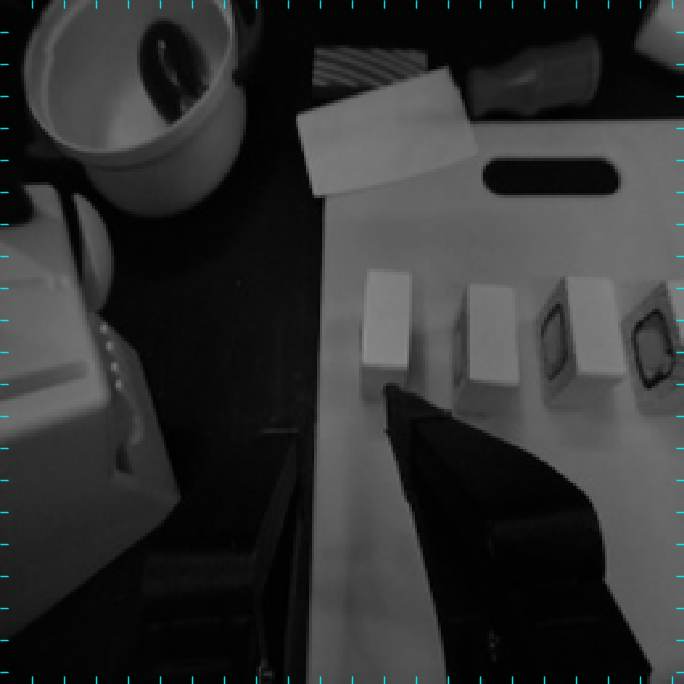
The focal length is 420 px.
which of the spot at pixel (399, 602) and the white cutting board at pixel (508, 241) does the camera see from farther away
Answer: the white cutting board at pixel (508, 241)
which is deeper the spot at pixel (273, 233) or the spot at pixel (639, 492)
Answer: the spot at pixel (273, 233)
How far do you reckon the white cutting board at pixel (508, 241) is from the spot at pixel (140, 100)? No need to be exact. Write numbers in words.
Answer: two hundred thirty-eight millimetres
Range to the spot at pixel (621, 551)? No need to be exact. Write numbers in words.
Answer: one hundred eighty-six millimetres
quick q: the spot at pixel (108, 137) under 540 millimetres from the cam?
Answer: yep
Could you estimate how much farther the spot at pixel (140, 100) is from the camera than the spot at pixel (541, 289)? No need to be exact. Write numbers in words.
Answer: forty-one millimetres
